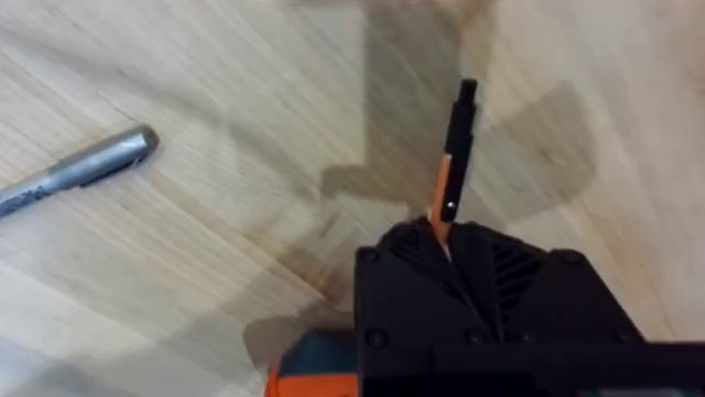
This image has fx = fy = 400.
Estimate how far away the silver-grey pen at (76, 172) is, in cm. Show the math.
Real size ~ 1.4 cm
Endpoints: (70, 157), (83, 186)
Size in the image = sqrt((83 - 70)**2 + (186 - 157)**2) = 32 px
Distance from the camera = focal length * real size / size in the image = 400 * 1.4 / 32 = 17.5 cm
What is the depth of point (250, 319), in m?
0.24
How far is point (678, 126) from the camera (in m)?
0.22
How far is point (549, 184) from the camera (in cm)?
22.4
